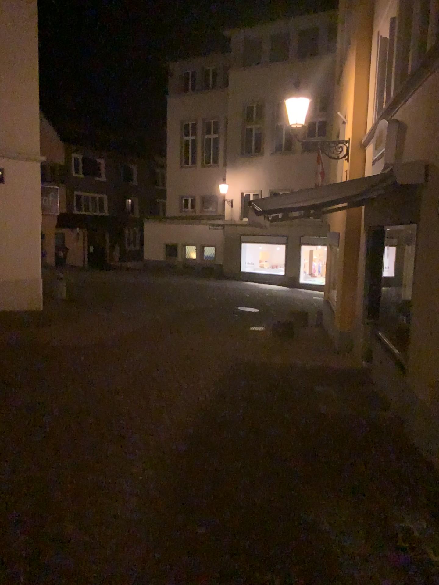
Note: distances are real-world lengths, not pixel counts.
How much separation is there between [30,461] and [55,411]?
3.40ft

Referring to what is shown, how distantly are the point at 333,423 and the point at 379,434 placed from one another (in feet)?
1.51

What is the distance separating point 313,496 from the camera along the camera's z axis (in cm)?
335

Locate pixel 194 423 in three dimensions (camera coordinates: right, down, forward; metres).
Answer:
(-0.24, 1.34, 4.77)

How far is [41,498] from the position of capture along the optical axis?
312 centimetres

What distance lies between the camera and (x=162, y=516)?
10.0ft

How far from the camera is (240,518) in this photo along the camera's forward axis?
304 centimetres

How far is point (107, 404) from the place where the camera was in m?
4.96

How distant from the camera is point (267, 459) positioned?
156 inches

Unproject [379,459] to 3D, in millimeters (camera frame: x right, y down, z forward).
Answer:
(1310, 1411, 3980)

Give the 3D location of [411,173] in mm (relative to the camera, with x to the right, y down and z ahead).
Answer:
(1802, -1050, 4566)

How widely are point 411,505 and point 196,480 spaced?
1480mm

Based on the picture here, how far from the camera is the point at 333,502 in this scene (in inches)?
128

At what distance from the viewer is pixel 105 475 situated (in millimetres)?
3514

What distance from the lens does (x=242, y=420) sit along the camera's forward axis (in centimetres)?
488
